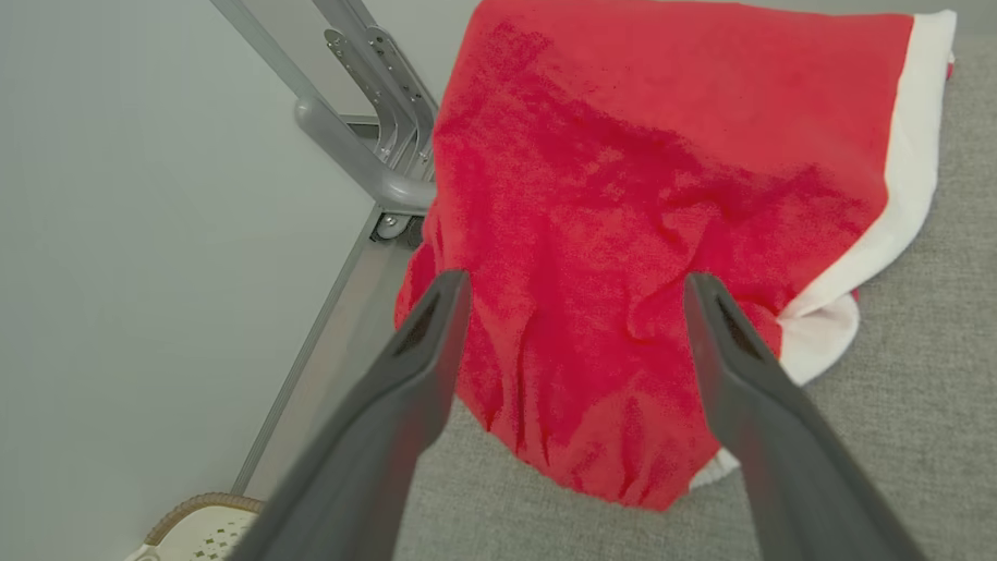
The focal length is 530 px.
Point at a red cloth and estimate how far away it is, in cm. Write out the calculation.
Position in the image: (665, 130)
Endpoints: (588, 492), (697, 2)
Size in the image = √((697 - 588)² + (492 - 2)²) = 502 px
Real size ≈ 16.5 cm
Depth = focal length · real size / size in the image = 530 · 16.5 / 502 = 17.4 cm
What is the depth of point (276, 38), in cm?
62.6
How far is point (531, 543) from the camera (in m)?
0.17
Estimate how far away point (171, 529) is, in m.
0.50
